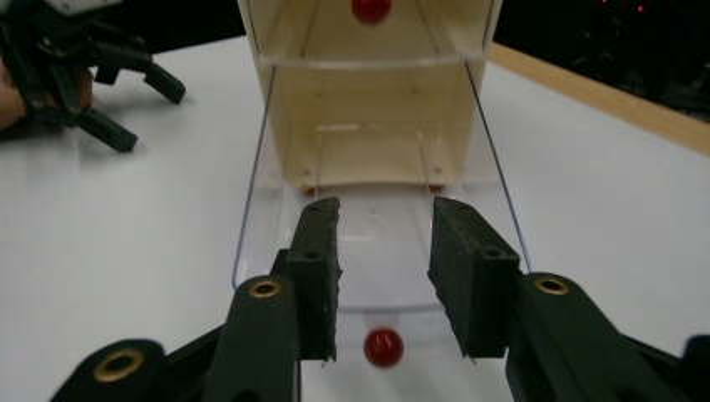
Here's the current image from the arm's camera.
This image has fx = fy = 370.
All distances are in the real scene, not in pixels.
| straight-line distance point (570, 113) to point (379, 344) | 32.0 cm |
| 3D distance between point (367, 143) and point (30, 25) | 27.5 cm |
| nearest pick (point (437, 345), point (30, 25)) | point (437, 345) |
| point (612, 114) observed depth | 38.3 cm |
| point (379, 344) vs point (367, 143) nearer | point (379, 344) |
